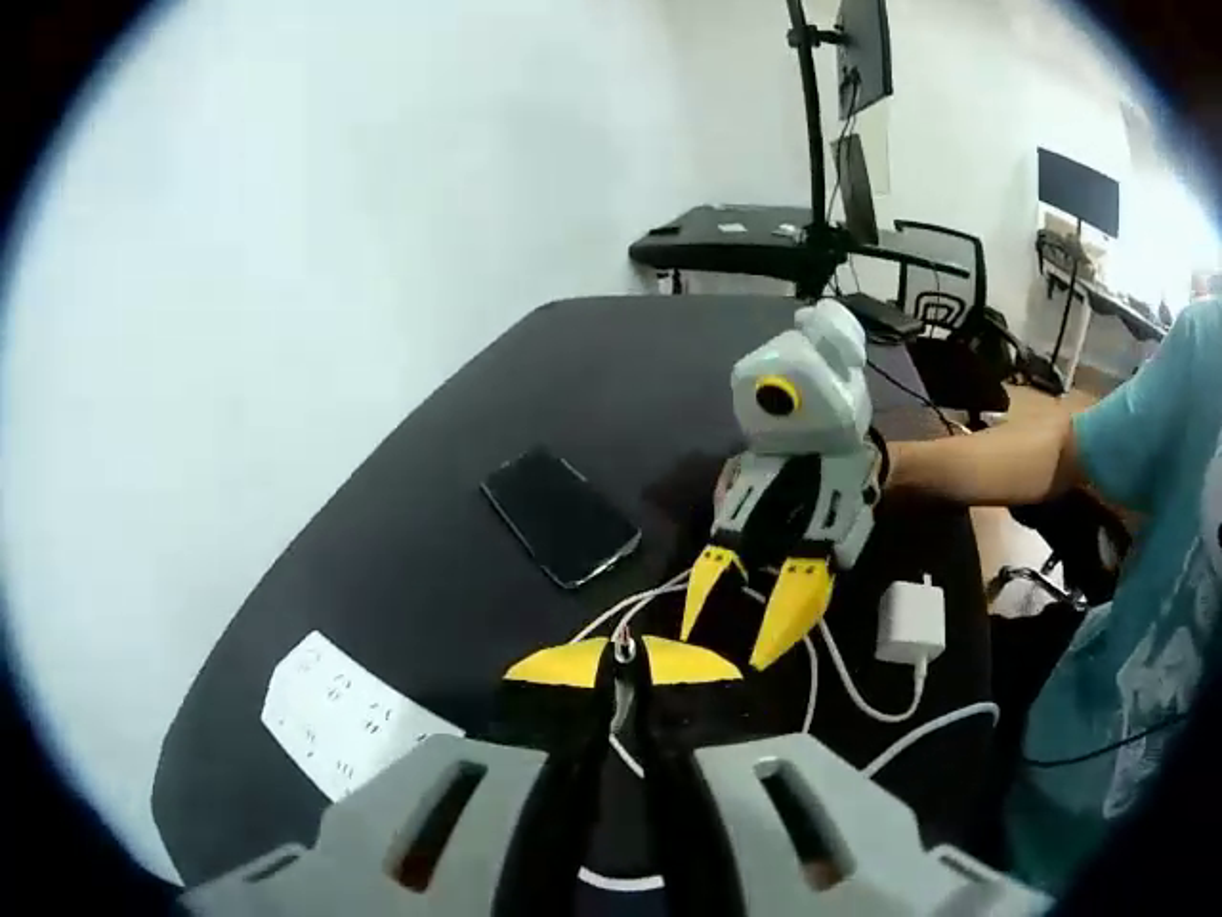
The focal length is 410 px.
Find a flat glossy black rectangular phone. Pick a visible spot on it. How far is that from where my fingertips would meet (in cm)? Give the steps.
Where the fingertips would meet: at (609, 617), depth: about 12.4 cm
Flat glossy black rectangular phone: at (558, 516), depth: about 34.0 cm
Ahead = object depth - fingertip depth = 34.0 - 12.4 = 21.6 cm
Right of the fingertips: about -4.7 cm
Down from the fingertips: about -0.3 cm
Distance = sqrt(ahead^2 + right^2 + down^2) = sqrt(21.6^2 + (-4.7)^2 + (-0.3)^2) = 22.1 cm
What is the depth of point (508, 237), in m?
0.66
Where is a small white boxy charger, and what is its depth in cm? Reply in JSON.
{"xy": [909, 623], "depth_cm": 17.7}
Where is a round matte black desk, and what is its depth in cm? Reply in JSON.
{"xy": [440, 516], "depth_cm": 36.4}
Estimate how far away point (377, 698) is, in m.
0.20
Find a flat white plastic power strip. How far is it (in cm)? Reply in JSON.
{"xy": [344, 702], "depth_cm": 19.1}
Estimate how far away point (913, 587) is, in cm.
19.6
